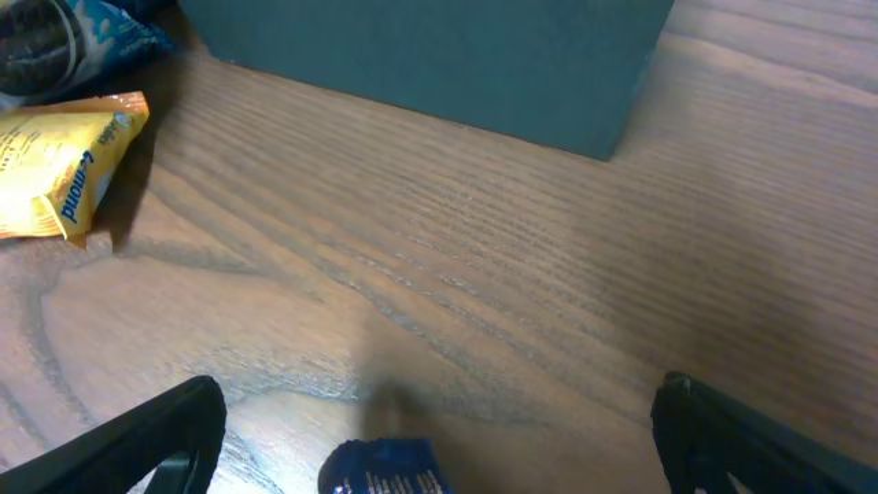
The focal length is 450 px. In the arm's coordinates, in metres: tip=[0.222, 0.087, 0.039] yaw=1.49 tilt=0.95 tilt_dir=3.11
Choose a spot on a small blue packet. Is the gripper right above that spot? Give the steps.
Small blue packet: at (386, 465)
Where the gripper would land: (445, 437)
Gap right in the image ≈ -0.014 m
Gap up in the image ≈ -0.009 m
Image right, in the arm's axes = (cos(yaw), sin(yaw)) = (cos(1.49), sin(1.49)) = (0.081, 0.997)
Image up, in the arm's axes = (-sin(yaw), cos(yaw)) = (-0.997, 0.081)
Move = gap right × image right + gap up × image up = -0.014 × (0.081, 0.997) + (-0.009) × (-0.997, 0.081) = (0.008, -0.015) m
Goal = tip + move = (0.222, 0.087) + (0.008, -0.015) = (0.230, 0.072) m
Distance to move = √(0.008² + (-0.015)²) = 0.017 m
Lined up (within 0.02 m)? 0.017 < 0.02, so yes
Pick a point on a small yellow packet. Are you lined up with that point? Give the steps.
Small yellow packet: at (65, 139)
Where the gripper would land: (445, 437)
Gap right in the image ≈ -0.150 m
Gap up in the image ≈ 0.105 m
Image right, in the arm's axes = (cos(yaw), sin(yaw)) = (cos(1.49), sin(1.49)) = (0.081, 0.997)
Image up, in the arm's axes = (-sin(yaw), cos(yaw)) = (-0.997, 0.081)
Move = gap right × image right + gap up × image up = -0.150 × (0.081, 0.997) + 0.105 × (-0.997, 0.081) = (-0.117, -0.141) m
Goal = tip + move = (0.222, 0.087) + (-0.117, -0.141) = (0.105, -0.054) m
Distance to move = √((-0.117)² + (-0.141)²) = 0.183 m
Lined up (within 0.02 m)? 0.183 ≥ 0.02, so no
